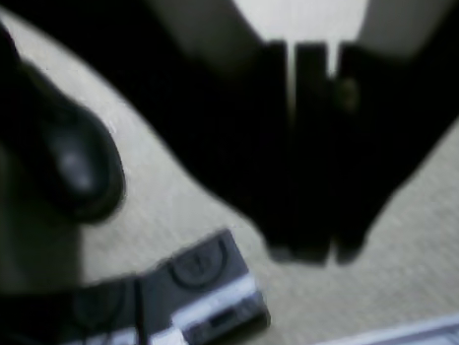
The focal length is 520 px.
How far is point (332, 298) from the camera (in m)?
0.590
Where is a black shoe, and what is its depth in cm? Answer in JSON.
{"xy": [55, 134], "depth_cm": 65.8}
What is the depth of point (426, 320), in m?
0.537
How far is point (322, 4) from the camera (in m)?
0.713
